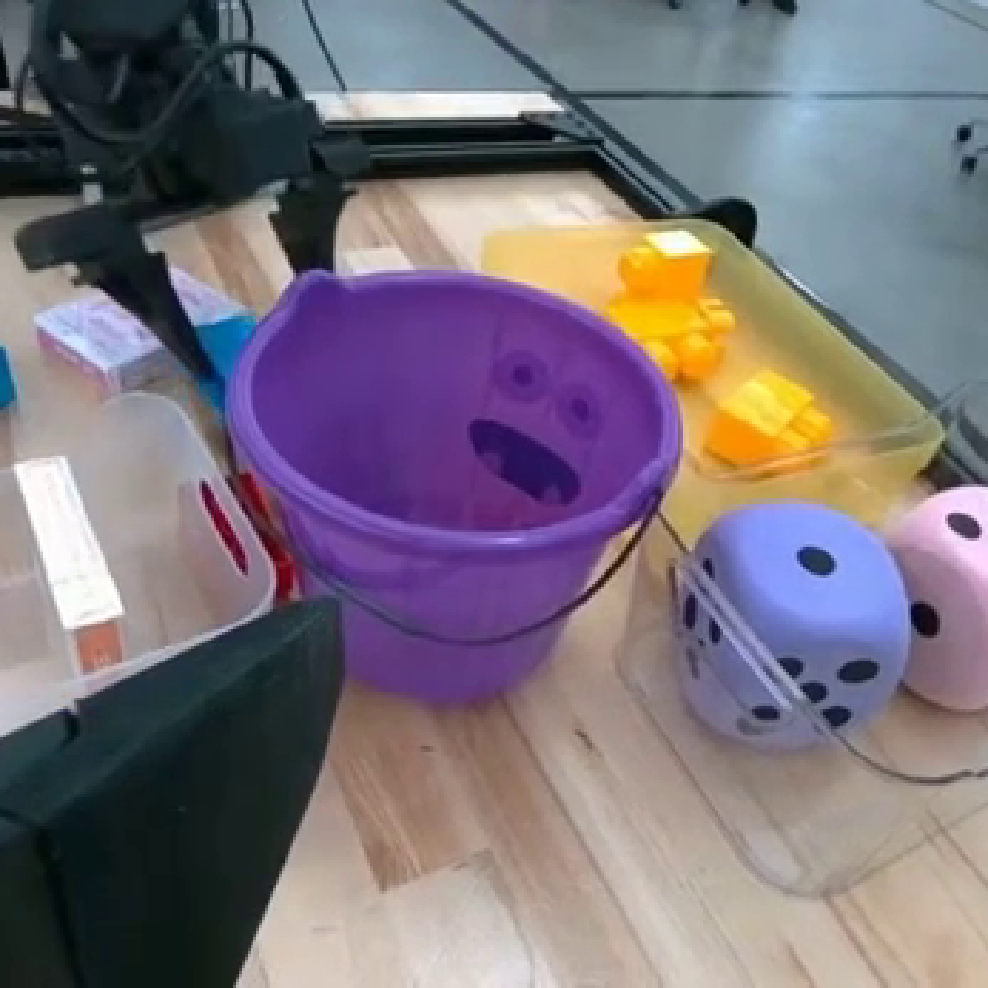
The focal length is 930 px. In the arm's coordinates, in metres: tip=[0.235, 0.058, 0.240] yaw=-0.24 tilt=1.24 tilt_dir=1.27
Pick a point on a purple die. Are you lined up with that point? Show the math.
Purple die: at (804, 573)
Spot straight below the gripper: below the picture
Error right in the picture ≈ 0.105 m
Error up in the picture ≈ 0.195 m
Picture right, in the arm's axes = (cos(yaw), sin(yaw)) = (cos(-0.24), sin(-0.24)) = (0.971, -0.238)
Picture up, in the arm's axes = (-sin(yaw), cos(yaw)) = (0.238, 0.971)
Move = error right × picture right + error up × picture up = 0.105 × (0.971, -0.238) + 0.195 × (0.238, 0.971) = (0.148, 0.164) m
Target = tip + move = (0.235, 0.058) + (0.148, 0.164) = (0.383, 0.222) m
Distance to move = √(0.148² + 0.164²) = 0.221 m
Lined up (within 0.02 m)? 0.221 ≥ 0.02, so no
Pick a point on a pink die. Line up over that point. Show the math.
Pink die: at (986, 556)
Spot straight below the gripper: below the picture
Error right in the picture ≈ 0.197 m
Error up in the picture ≈ 0.225 m
Picture right, in the arm's axes = (cos(yaw), sin(yaw)) = (cos(-0.24), sin(-0.24)) = (0.971, -0.238)
Picture up, in the arm's axes = (-sin(yaw), cos(yaw)) = (0.238, 0.971)
Move = error right × picture right + error up × picture up = 0.197 × (0.971, -0.238) + 0.225 × (0.238, 0.971) = (0.245, 0.172) m
Target = tip + move = (0.235, 0.058) + (0.245, 0.172) = (0.480, 0.230) m
Distance to move = √(0.245² + 0.172²) = 0.299 m
Already lined up (within 0.02 m)? 0.299 ≥ 0.02, so no
